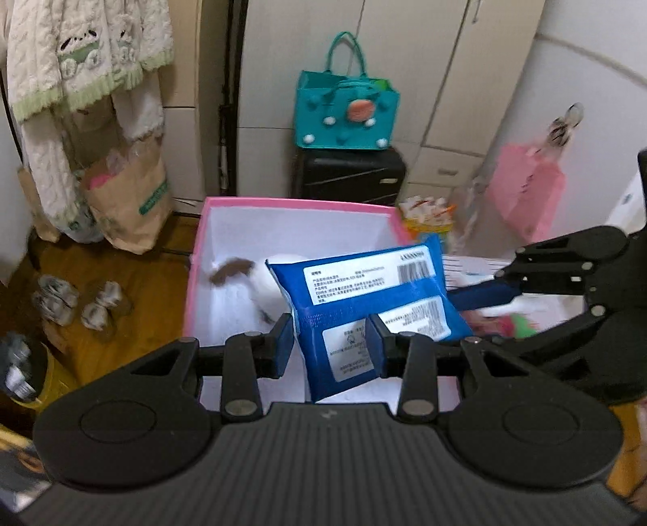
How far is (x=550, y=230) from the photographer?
2.734 ft

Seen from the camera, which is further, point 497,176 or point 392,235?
point 497,176

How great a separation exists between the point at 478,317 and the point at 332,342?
0.26 metres

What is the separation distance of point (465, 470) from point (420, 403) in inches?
1.01

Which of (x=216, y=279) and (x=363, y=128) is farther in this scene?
(x=363, y=128)

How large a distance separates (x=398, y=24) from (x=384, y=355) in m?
1.02

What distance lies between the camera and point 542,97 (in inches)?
32.65

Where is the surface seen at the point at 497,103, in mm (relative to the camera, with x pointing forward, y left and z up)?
(992, -702, 597)

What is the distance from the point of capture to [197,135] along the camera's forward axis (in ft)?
3.46

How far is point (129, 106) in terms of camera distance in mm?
790

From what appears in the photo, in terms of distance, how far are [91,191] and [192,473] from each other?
1.01 meters

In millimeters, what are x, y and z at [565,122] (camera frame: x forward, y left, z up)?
(699, -792, 419)

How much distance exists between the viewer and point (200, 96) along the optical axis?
37.72 inches

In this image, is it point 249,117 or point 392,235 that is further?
point 249,117

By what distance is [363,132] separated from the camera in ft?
2.83

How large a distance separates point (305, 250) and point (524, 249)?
0.25 m

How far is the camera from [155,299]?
1.01 metres

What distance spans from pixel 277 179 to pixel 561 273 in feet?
3.60

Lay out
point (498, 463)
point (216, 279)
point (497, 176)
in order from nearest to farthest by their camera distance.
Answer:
point (498, 463) → point (216, 279) → point (497, 176)

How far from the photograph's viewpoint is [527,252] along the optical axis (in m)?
0.18

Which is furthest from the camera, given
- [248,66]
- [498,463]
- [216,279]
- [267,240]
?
[248,66]

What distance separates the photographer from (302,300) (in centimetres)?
16.6

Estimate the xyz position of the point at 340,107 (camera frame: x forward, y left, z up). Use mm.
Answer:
(786, -39, 397)
